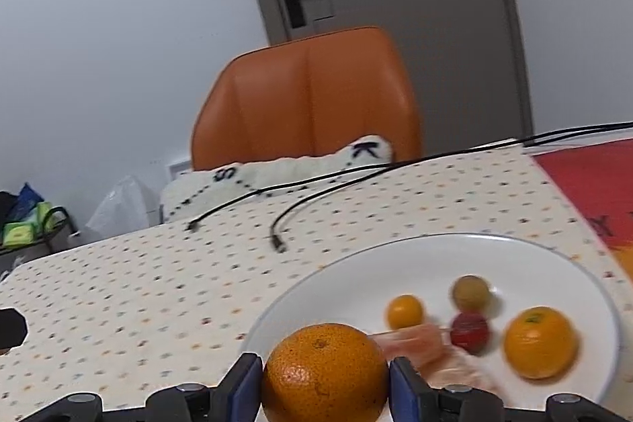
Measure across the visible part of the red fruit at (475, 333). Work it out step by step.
True span ≈ 2.4 cm
Opposite edges: (452, 321), (489, 340)
Span in the image = √((489 − 452)² + (340 − 321)²) = 42 px
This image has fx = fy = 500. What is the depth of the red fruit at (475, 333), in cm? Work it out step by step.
Depth = focal length × true span ÷ span in the image = 500 × 2.4 ÷ 42 = 28.6 cm
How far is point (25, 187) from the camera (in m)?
1.80
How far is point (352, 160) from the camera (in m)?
0.83
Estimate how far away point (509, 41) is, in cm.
162.8
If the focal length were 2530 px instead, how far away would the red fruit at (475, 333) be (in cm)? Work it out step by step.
Depth = focal length × true span ÷ span in the image = 2530 × 2.4 ÷ 42 = 144.6 cm
